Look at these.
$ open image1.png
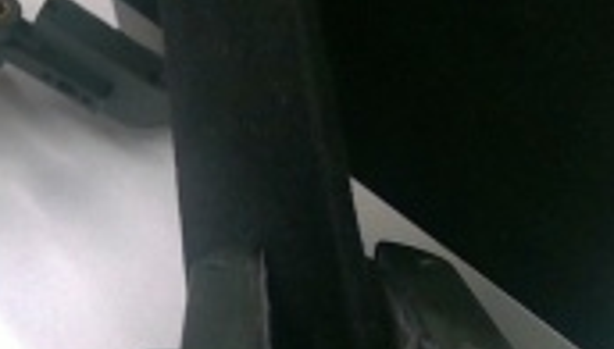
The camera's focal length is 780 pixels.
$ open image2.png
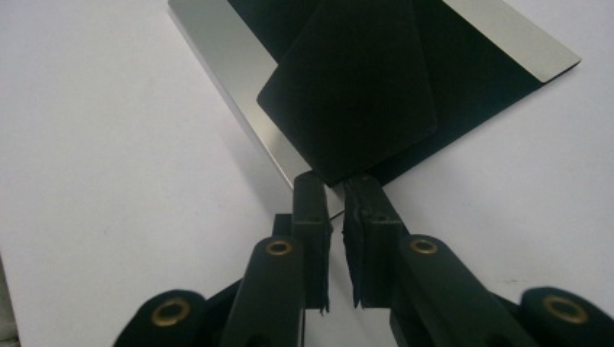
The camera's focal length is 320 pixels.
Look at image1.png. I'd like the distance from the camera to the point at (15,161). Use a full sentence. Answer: The range from the camera to the point at (15,161) is 0.201 m.
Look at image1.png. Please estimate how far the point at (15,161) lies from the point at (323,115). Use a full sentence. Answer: The point at (323,115) lies at a distance from the point at (15,161) of about 0.137 m.
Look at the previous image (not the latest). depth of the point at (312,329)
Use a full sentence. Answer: The estimated depth of the point at (312,329) from the camera is 0.089 m.
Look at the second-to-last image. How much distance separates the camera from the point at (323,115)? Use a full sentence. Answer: Along the camera's viewing axis, the point at (323,115) is 0.088 m out.
